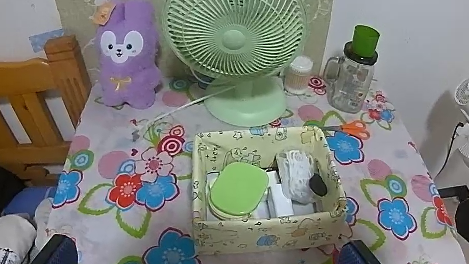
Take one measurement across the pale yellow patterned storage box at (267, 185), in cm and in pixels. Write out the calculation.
True size ~ 17.8 cm
Edge pixels: (265, 127), (270, 250)
Size in the image = sqrt((270 - 265)**2 + (250 - 127)**2) = 123 px
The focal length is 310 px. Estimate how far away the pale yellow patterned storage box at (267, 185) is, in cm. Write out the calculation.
Depth = focal length * true size / size in the image = 310 * 17.8 / 123 = 44.9 cm
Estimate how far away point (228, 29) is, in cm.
41.3
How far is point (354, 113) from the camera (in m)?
0.62
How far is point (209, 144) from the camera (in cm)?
46.8
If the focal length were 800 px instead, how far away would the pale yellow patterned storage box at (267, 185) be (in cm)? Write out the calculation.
Depth = focal length * true size / size in the image = 800 * 17.8 / 123 = 115.8 cm
